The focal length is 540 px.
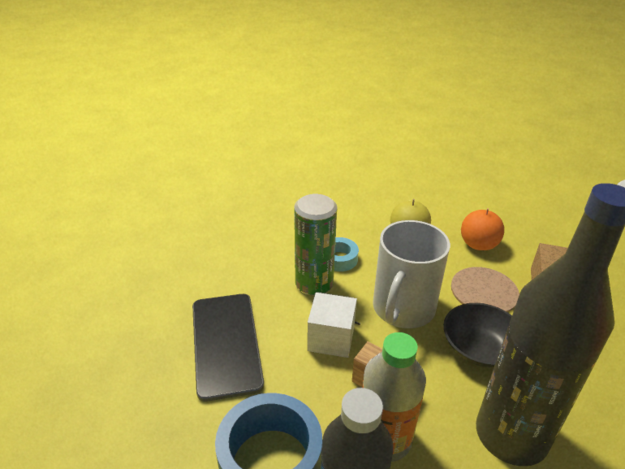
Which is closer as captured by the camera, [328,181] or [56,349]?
[56,349]

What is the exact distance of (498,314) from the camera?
674 millimetres

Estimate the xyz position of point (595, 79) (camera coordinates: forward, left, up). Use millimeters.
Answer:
(1339, -699, 383)

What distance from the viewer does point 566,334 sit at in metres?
0.43

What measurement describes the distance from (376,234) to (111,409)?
1.464 ft

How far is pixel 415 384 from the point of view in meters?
0.48

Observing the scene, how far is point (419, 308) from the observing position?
66.4 cm

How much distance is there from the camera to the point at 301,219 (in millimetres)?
654

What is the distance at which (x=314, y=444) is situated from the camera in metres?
0.51

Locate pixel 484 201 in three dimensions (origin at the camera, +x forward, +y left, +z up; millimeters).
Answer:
(910, -290, 55)

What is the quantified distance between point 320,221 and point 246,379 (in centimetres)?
20.2

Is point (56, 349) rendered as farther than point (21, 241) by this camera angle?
No

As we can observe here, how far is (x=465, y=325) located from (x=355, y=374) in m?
0.17

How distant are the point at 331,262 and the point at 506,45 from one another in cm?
113.1

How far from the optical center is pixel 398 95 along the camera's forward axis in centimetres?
124.9

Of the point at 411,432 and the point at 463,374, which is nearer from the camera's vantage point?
the point at 411,432

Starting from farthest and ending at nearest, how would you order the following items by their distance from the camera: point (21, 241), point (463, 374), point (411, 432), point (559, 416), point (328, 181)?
point (328, 181), point (21, 241), point (463, 374), point (411, 432), point (559, 416)

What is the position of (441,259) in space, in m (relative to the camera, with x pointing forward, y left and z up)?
(0.628, -0.150, -0.029)

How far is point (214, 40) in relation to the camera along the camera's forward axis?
153.4 cm

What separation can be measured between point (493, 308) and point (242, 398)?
12.86 inches

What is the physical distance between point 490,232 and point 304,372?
1.119 ft

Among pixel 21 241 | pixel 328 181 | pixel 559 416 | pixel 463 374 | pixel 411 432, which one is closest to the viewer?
pixel 559 416

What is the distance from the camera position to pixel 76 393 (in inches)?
23.73
